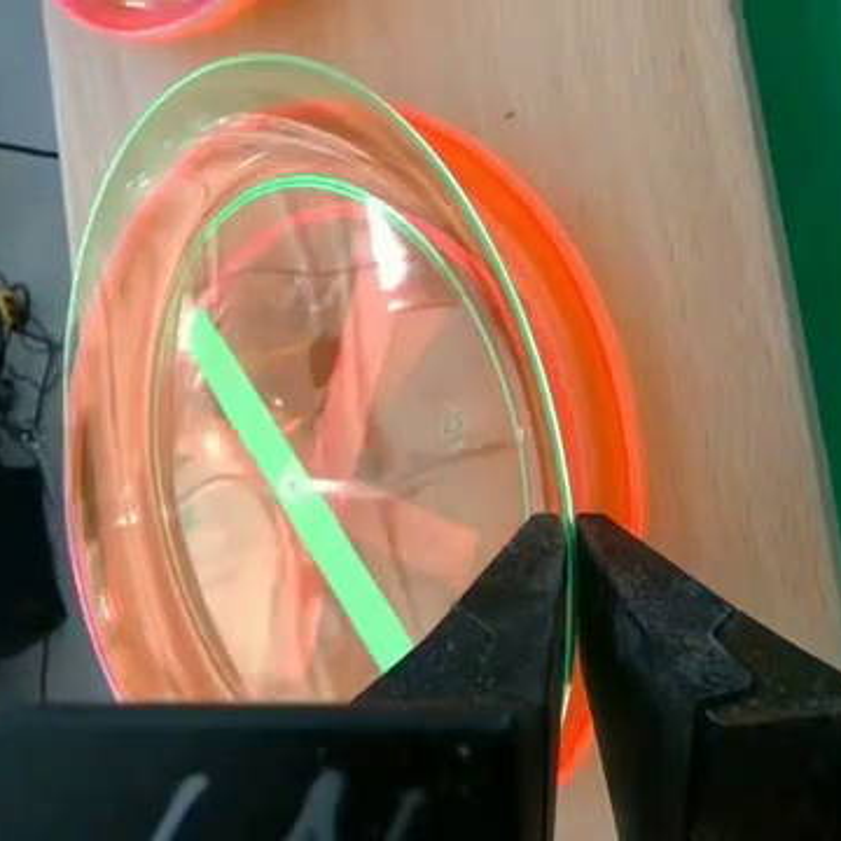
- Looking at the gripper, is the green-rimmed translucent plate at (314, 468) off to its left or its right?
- Left.
